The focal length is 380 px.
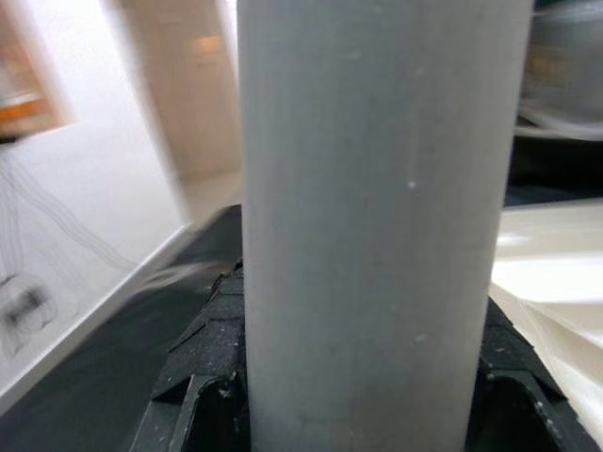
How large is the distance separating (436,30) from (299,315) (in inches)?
1.59

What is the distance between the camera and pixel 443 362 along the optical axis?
54mm

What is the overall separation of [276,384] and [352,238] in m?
0.025

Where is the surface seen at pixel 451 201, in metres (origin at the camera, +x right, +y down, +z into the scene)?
(0.020, -0.003, 0.052)

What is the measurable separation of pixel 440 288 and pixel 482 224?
0.011 m

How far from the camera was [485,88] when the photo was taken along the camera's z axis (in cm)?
5.0

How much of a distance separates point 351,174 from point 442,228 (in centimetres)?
1.4

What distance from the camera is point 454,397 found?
0.186 ft

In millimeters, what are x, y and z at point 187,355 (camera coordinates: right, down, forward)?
(-19, 22, 63)

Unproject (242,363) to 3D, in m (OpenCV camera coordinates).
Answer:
(-0.009, 0.023, 0.061)

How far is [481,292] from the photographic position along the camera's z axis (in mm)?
56

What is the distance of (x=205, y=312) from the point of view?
7.1 cm

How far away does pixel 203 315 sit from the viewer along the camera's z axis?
7.0 centimetres

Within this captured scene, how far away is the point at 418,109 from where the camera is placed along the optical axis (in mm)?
49

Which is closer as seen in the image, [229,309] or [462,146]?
[462,146]

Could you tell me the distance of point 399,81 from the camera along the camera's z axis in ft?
0.156

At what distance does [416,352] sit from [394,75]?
0.037 metres

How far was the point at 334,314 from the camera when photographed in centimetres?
5.1
